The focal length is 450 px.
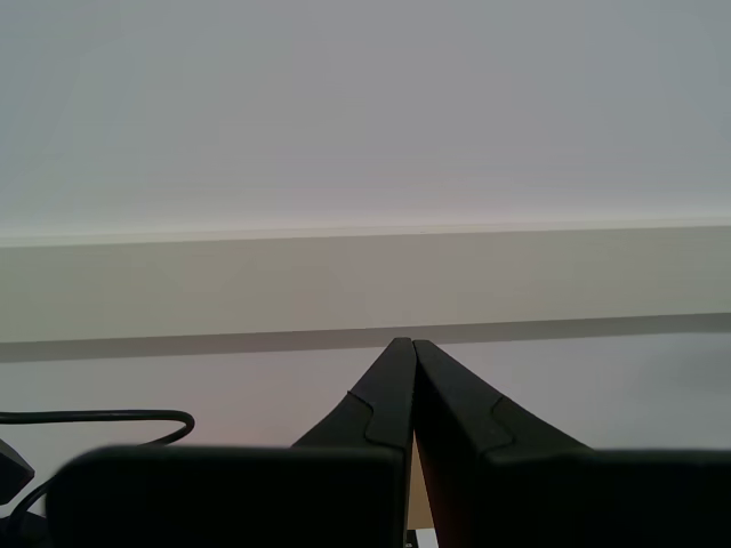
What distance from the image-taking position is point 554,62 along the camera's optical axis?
0.281 m

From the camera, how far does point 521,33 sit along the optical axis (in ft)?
0.926

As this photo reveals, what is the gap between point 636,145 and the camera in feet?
0.912

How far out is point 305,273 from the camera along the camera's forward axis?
291 millimetres

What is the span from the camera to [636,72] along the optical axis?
27.9 centimetres

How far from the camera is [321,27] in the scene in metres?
0.288

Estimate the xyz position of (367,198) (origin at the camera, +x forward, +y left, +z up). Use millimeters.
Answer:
(286, -2, 48)

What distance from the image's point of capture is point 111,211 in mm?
295

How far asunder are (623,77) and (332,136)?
0.607 ft

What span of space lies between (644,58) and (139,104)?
12.73 inches

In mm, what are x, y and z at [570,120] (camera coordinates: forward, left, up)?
(280, -128, 96)

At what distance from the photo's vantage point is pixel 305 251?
290 millimetres

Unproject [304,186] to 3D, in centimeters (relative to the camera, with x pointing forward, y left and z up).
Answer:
(28.8, 3.8, 5.6)

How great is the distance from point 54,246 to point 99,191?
47 millimetres

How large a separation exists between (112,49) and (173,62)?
0.042 m

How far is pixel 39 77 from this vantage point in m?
0.297

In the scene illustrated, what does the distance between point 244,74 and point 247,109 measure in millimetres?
23

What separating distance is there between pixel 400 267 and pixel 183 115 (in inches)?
6.78
